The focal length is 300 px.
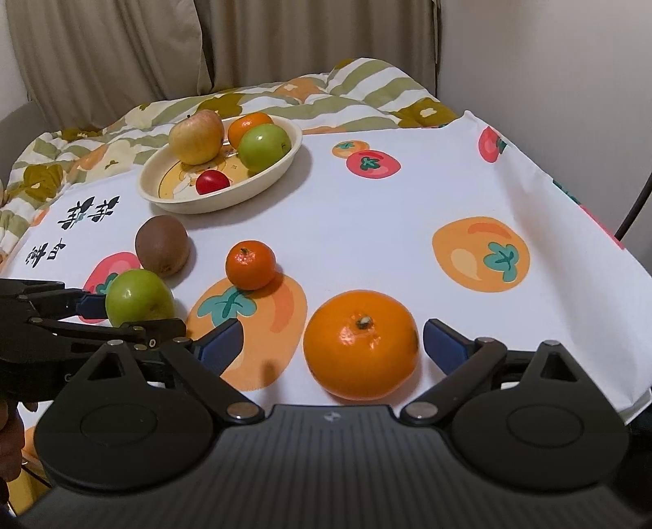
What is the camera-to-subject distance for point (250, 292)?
0.715ft

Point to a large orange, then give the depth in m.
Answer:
[362,344], 0.133 m

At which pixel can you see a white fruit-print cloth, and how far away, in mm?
[367, 228], 256 mm

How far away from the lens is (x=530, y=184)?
0.726ft

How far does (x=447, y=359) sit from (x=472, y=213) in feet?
0.625

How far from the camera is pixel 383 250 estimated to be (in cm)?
23.8

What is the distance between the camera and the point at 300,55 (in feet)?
3.831

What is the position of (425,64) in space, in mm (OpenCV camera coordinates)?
(445, -873, 1183)

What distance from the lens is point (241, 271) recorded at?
203mm

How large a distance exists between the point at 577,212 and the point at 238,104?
968 mm

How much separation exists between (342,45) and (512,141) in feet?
2.804

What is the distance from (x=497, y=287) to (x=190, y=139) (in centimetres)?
34.5

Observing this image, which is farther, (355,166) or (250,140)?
(355,166)

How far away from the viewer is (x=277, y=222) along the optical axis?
0.884ft

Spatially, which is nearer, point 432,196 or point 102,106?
point 432,196

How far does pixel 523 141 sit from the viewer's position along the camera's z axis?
770mm

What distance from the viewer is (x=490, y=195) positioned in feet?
0.917

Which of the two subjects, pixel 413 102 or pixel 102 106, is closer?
pixel 413 102

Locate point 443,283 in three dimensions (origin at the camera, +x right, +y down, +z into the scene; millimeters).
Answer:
(82, 24, 211)
